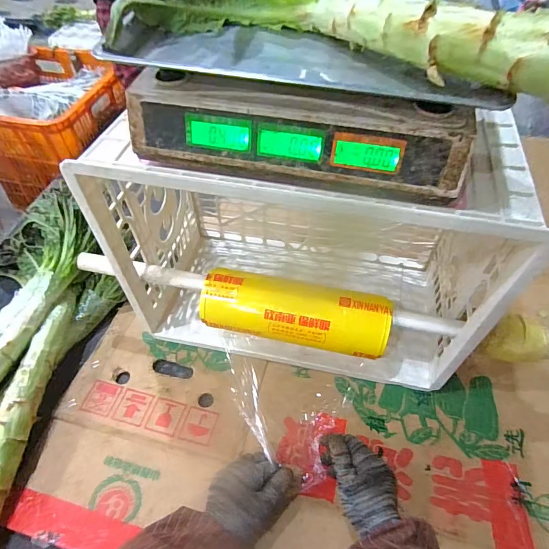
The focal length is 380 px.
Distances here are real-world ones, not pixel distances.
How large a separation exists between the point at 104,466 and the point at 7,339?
23.8 cm

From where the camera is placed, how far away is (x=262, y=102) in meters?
0.360

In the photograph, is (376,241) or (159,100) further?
(376,241)

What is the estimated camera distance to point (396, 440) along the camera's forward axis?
1.803ft

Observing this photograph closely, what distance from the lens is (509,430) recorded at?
1.821ft

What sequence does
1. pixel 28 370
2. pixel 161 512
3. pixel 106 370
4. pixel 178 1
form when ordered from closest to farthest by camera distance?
pixel 178 1 → pixel 161 512 → pixel 28 370 → pixel 106 370

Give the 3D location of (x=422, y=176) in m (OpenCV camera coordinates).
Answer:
(0.131, -0.084, 0.351)

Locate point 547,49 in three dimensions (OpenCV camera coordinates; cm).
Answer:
(17.2, -14.0, 25.9)

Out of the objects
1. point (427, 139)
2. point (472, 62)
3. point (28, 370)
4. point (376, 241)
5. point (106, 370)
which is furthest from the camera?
point (376, 241)

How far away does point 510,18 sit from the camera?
10.84 inches

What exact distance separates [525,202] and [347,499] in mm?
384

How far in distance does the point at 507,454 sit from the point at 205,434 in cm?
44.0

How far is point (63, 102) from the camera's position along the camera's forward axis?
1044mm

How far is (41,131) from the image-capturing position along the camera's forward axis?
948mm

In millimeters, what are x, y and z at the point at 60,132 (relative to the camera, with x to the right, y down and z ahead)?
(-521, -341, 959)

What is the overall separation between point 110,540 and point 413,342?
20.71 inches

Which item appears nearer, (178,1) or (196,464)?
(178,1)

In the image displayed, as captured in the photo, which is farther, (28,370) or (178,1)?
(28,370)

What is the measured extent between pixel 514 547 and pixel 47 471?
624mm

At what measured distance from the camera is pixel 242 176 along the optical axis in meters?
0.393

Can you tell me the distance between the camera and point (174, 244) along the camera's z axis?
67.7cm

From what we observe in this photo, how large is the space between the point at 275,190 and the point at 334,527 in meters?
0.433

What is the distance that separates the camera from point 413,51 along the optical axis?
319mm
